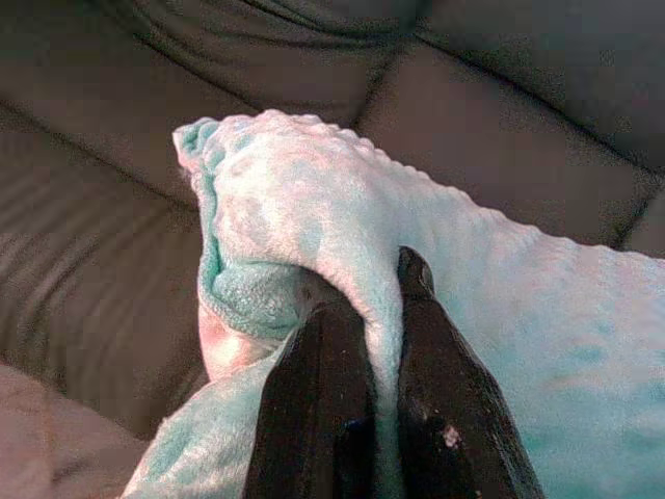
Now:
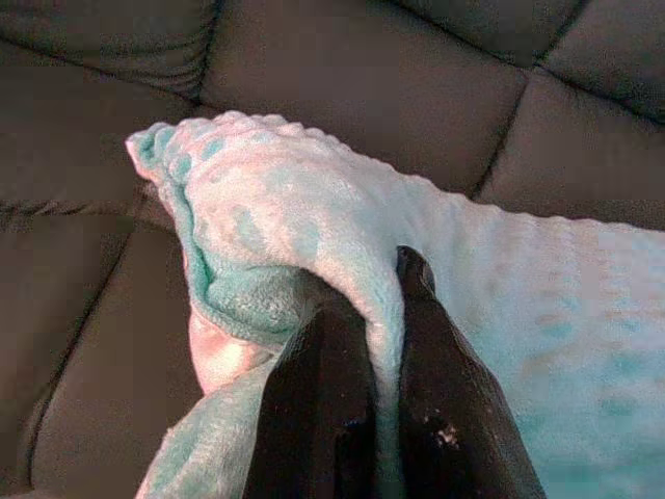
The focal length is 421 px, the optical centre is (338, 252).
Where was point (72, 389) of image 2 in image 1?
hidden
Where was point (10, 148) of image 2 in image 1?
hidden
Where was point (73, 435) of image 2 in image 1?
hidden
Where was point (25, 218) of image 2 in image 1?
hidden
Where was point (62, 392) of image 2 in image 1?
hidden
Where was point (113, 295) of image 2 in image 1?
hidden
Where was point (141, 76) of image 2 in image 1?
hidden
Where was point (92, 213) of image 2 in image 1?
hidden
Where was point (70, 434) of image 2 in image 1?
hidden
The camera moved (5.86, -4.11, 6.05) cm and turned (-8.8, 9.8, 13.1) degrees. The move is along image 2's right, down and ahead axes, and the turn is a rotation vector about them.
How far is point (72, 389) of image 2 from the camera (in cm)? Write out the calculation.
Same point in image 1: hidden, so can't triangulate
Depth ≈ 35.2 cm
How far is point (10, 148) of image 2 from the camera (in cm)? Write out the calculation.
Same point in image 1: hidden, so can't triangulate
Depth ≈ 46.4 cm
